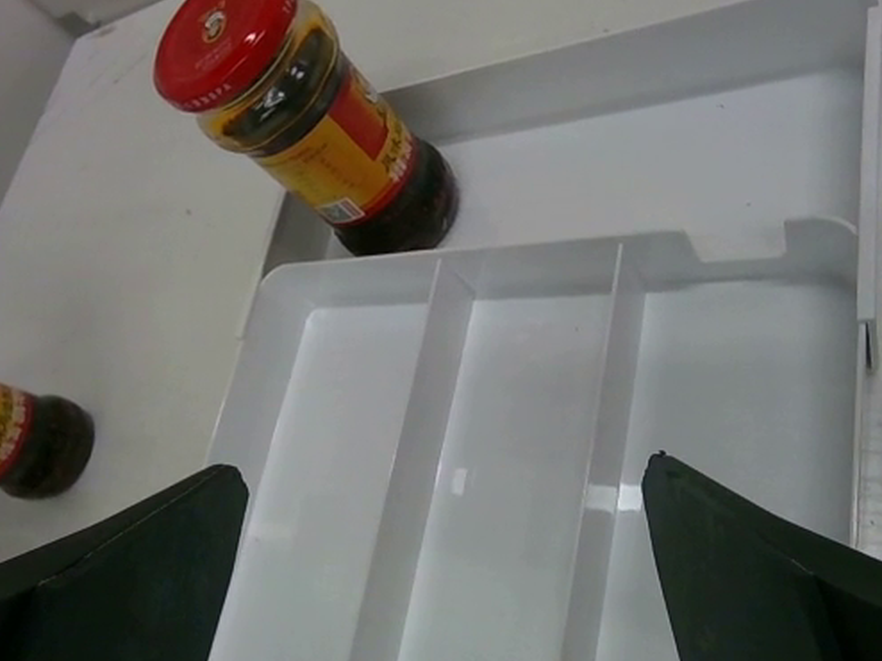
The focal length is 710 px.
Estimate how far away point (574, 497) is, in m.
0.265
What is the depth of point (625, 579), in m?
0.246
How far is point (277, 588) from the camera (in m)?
0.320
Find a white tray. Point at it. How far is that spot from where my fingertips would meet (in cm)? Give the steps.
Where the fingertips would meet: at (441, 476), depth ~ 14.9 cm
White tray: at (445, 633), depth ~ 27.2 cm
Ahead = object depth - fingertip depth = 27.2 - 14.9 = 12.3 cm
Right of the fingertips ~ -0.3 cm
Down from the fingertips ~ 7.7 cm
Distance = sqrt(ahead**2 + right**2 + down**2) = sqrt(12.3**2 + (-0.3)**2 + 7.7**2) = 14.5 cm
